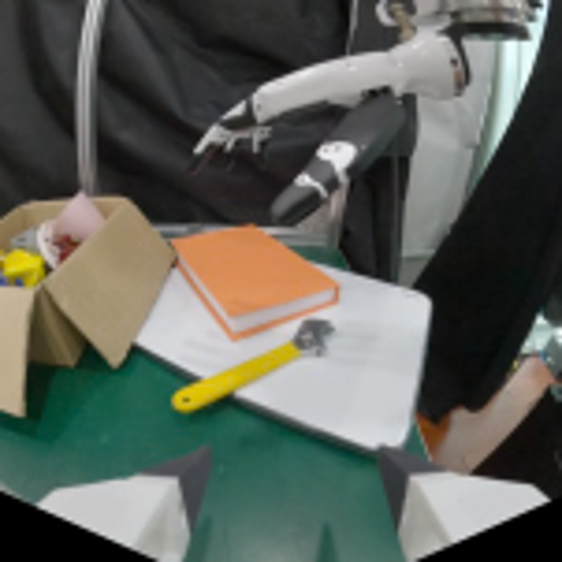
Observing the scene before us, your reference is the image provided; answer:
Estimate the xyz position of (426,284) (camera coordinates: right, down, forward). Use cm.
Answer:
(49.0, 1.0, 102.6)

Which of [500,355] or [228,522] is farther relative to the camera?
[500,355]

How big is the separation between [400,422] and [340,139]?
0.252 metres

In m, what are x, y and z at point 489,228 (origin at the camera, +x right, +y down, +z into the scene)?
(0.616, -0.160, 0.814)

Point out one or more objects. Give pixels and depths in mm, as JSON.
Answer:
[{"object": "orange book", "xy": [251, 277], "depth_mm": 425}, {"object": "white board", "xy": [344, 359], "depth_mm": 348}, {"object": "green counter", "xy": [94, 433], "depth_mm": 256}, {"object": "yellow-handled wrench", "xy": [251, 366], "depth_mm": 313}]

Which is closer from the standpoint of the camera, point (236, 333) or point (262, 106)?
point (262, 106)

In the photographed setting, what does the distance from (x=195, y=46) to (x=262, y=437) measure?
0.668 metres

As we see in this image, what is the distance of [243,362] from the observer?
31.8 cm

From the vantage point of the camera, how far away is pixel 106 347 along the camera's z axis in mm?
308

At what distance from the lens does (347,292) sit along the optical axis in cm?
46.7

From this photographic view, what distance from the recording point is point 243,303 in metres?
0.372

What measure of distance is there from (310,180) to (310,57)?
0.532 m

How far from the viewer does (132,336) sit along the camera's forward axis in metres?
0.351

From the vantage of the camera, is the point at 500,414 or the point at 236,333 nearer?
the point at 236,333

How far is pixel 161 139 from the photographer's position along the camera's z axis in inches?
20.81

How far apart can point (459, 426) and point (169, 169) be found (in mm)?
1334

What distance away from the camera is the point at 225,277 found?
0.420 meters

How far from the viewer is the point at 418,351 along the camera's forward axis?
1.193 feet
